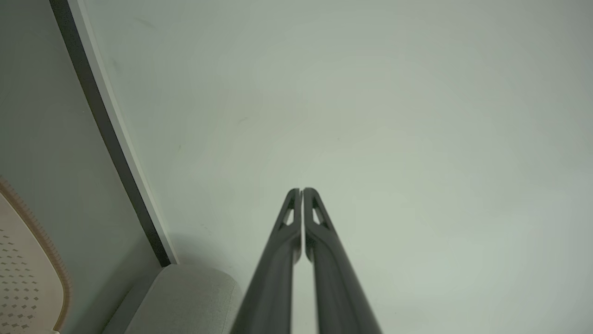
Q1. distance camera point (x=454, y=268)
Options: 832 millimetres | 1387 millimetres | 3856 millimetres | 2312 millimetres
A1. 832 millimetres

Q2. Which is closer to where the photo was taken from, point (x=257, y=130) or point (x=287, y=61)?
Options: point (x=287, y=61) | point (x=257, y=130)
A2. point (x=287, y=61)

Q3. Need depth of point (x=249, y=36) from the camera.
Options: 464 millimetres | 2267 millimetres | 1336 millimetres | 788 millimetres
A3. 464 millimetres

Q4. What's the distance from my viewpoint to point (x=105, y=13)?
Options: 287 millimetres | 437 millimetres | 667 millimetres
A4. 437 millimetres

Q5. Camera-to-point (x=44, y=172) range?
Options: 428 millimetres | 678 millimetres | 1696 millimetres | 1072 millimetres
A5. 428 millimetres

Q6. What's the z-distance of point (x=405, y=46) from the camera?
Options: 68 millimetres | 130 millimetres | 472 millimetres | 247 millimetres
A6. 472 millimetres

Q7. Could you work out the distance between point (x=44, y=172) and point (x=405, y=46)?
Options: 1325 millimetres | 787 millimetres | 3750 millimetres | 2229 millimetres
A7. 787 millimetres

